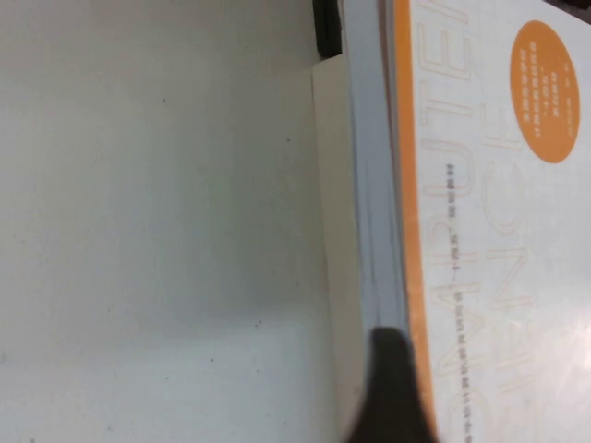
Answer this for the image: the surface at (x=30, y=216) closer to the camera than the surface at (x=235, y=209)?
Yes.
is the surface at (x=251, y=309) nearer to camera compared to the surface at (x=31, y=308)
No.
How far away does the surface at (x=415, y=414) sit from the point where this was shot? Measure in m. Tell me briefly.
About 0.080 meters from the camera.
Tell me the distance between the camera and the surface at (x=211, y=282). Measure in m. Tell me briefly.
The depth is 0.245 meters.
How far away from the viewer does the surface at (x=197, y=79) sit? Measure in m. Tell me briefly.
Roughly 0.249 meters from the viewpoint.
Straight-line distance, the surface at (x=30, y=216) to the surface at (x=235, y=209)? Measure in m. Tell me briefly.
That's roughly 0.087 meters.
Determine the distance from the surface at (x=415, y=414) to the surface at (x=211, y=282). Measure in m. Tell me briefly.
I get 0.173 meters.
